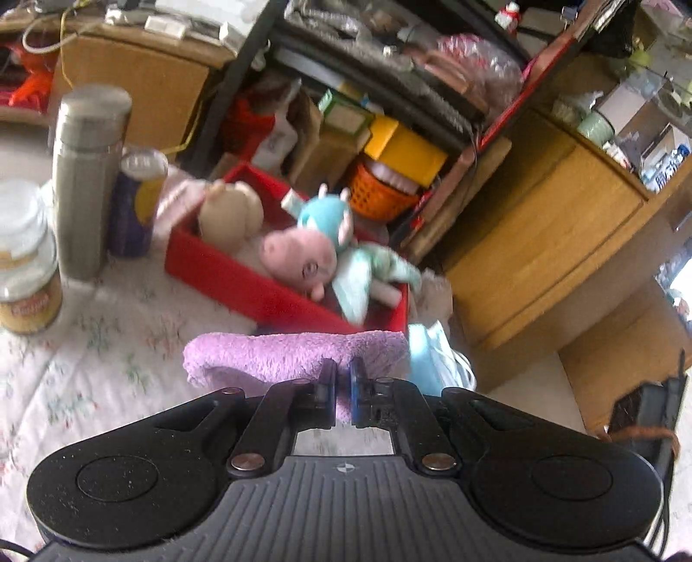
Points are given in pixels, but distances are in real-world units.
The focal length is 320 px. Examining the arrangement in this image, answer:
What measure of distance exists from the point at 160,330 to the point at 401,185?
0.756m

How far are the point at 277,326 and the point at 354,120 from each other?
2.062 feet

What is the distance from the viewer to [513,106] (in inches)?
22.20

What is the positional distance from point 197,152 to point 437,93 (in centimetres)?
53.5

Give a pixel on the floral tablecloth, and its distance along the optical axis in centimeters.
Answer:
[108, 346], 23.4 centimeters

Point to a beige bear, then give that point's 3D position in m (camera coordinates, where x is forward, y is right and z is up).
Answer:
(229, 212), at (0.325, -0.124, 0.086)

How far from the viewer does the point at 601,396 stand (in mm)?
1272

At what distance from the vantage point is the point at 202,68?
0.482m

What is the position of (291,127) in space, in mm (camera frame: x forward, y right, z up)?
(697, -129, 393)

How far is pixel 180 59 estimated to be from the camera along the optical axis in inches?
18.00

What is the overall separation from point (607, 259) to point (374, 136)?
62.9 cm

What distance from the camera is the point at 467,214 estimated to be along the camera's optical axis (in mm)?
986

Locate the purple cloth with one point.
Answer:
(299, 352)

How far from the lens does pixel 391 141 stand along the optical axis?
707 mm

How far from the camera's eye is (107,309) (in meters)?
0.251

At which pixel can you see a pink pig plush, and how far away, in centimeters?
[303, 257], 33.6 centimeters

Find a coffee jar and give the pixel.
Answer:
(26, 260)

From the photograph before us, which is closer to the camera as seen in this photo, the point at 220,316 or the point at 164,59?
the point at 220,316

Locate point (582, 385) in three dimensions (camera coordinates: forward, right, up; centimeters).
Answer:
(140.2, 132.9, -52.3)

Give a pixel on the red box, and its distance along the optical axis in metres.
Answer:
(242,281), 0.309 metres

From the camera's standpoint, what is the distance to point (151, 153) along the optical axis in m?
0.253

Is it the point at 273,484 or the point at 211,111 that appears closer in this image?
the point at 273,484

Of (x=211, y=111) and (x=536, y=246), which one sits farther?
(x=536, y=246)
